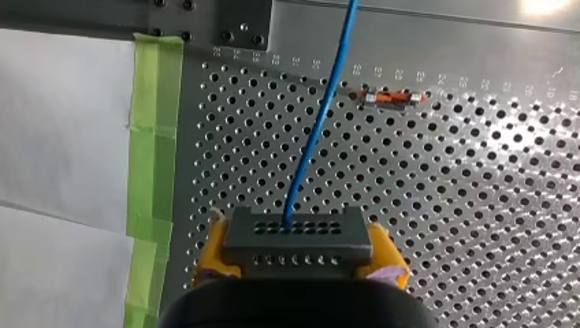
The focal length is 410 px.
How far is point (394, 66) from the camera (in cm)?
39.5
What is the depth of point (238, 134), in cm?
42.5
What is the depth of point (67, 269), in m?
0.48
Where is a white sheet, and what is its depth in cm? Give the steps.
Pixel: (64, 73)
Endpoints: (58, 216), (67, 35)
Size in pixels = sqrt((67 - 58)^2 + (216 - 35)^2) = 181 px
True size: about 19.8 cm
Depth = focal length * true size / size in pixels = 410 * 19.8 / 181 = 44.9 cm
